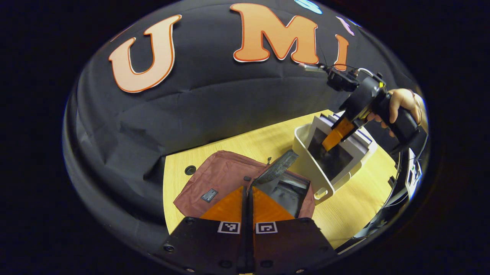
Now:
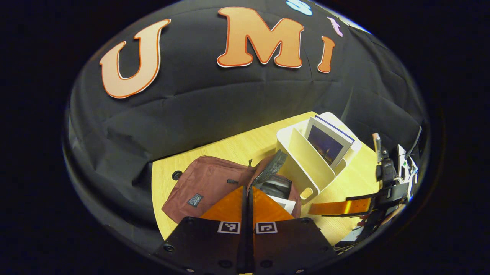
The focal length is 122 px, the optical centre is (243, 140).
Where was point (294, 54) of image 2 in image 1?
[310, 50]
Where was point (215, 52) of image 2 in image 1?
[230, 47]
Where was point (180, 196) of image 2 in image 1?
[194, 191]
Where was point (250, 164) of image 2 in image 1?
[269, 162]
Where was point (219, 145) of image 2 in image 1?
[234, 140]
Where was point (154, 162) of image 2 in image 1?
[167, 157]
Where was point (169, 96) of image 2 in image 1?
[184, 90]
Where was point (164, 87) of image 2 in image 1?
[179, 81]
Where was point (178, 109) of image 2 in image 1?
[194, 104]
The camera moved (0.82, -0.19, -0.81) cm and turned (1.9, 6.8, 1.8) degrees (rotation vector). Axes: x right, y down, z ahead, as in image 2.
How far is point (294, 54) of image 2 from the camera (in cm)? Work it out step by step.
Match in image 1: (310, 50)
Lens distortion: too large to triangulate
Depth ≈ 36.5 cm
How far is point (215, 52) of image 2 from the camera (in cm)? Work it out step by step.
Match in image 1: (230, 47)
Lens distortion: too large to triangulate
Depth ≈ 27.9 cm
